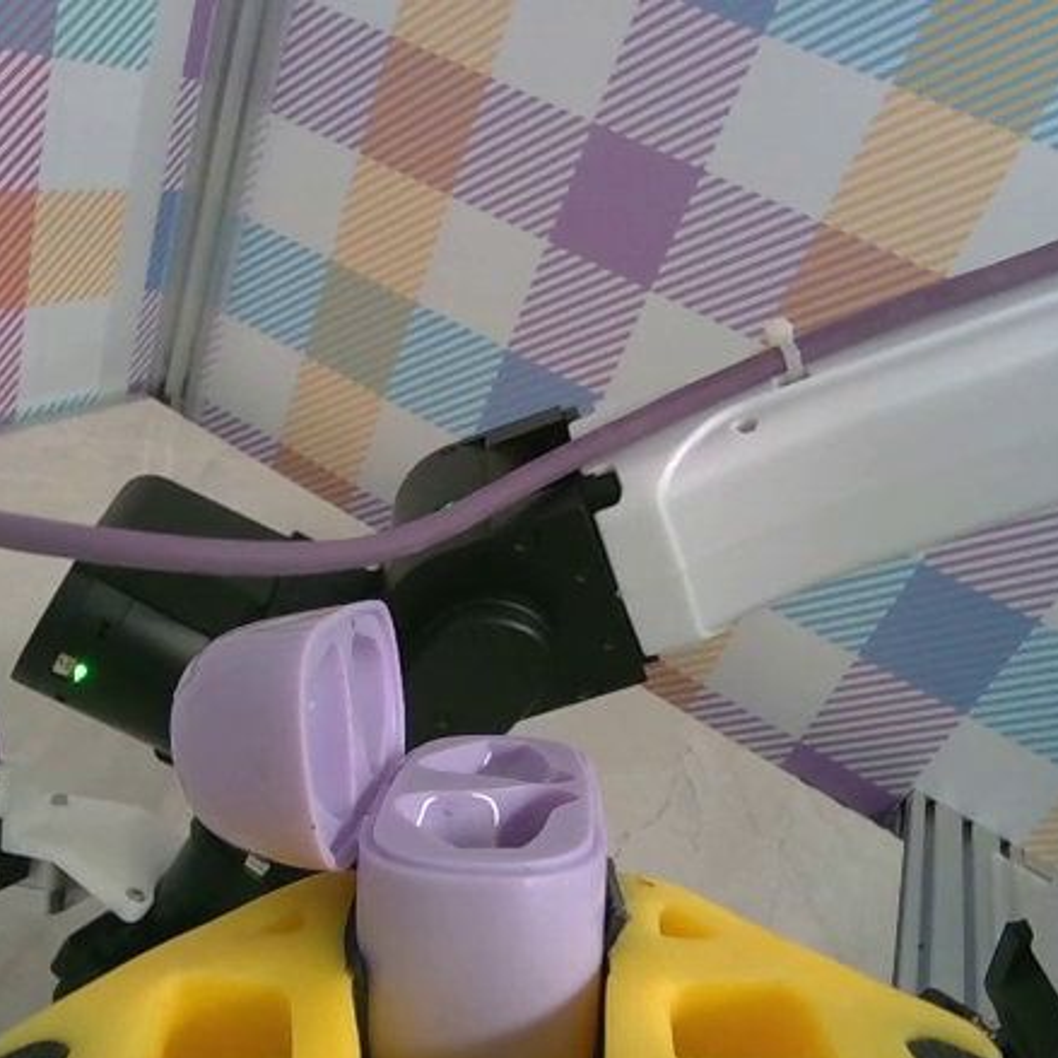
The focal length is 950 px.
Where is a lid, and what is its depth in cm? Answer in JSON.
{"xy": [290, 704], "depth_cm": 7.7}
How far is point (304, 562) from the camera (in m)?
0.217
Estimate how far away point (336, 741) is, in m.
0.084
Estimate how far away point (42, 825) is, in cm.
29.8
